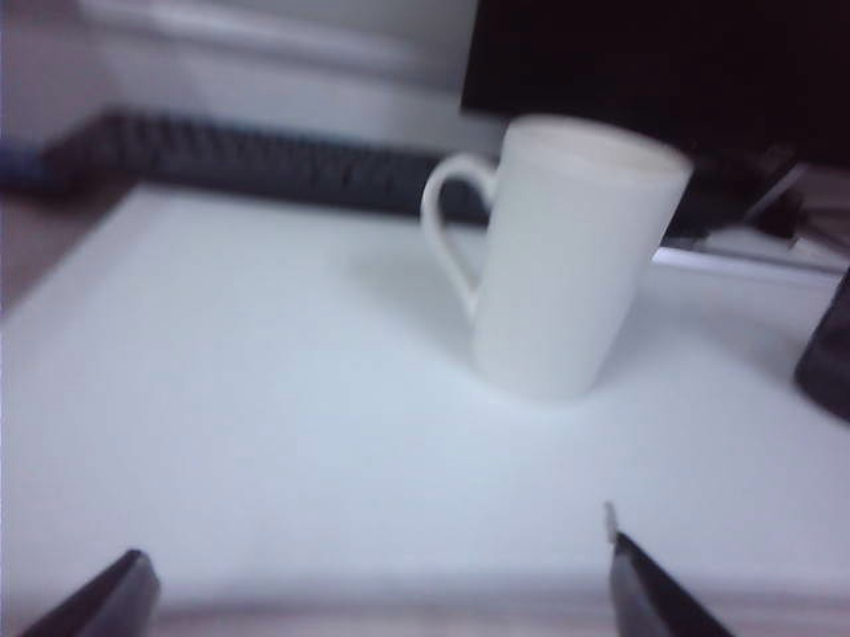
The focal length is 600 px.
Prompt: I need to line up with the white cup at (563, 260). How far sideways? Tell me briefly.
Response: 0.064 m right, roughly.

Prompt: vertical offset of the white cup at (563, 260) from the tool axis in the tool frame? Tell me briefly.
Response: Move the gripper 0.026 m down.

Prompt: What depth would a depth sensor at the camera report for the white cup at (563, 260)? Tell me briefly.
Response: 0.265 m or so.

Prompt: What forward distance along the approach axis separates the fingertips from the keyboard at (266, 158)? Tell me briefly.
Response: 0.421 m or so.

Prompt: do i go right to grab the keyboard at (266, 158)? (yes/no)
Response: No

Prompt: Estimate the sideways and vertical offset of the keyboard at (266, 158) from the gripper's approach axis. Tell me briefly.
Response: Go 0.131 m left and 0.042 m down.

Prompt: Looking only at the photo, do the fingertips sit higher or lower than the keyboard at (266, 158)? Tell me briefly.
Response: The fingertips are lower in the photo.

